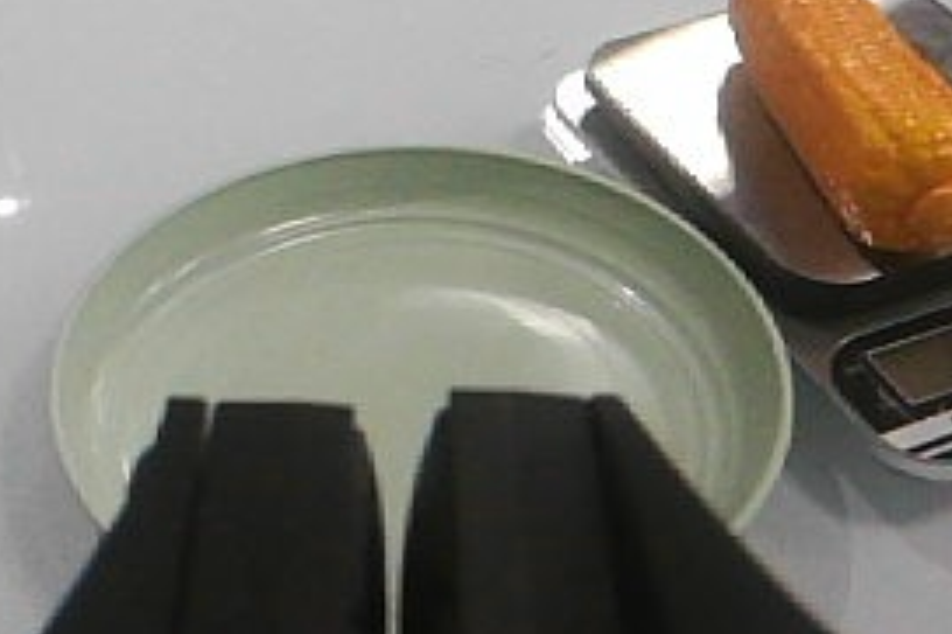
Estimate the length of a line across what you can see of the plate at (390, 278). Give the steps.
Real size ≈ 19.7 cm
Edge pixels: (53, 382), (768, 318)
Apparent size = √((768 - 53)² + (382 - 318)²) = 718 px
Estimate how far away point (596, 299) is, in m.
0.513
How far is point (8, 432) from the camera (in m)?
0.483
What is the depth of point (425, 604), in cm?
9.8
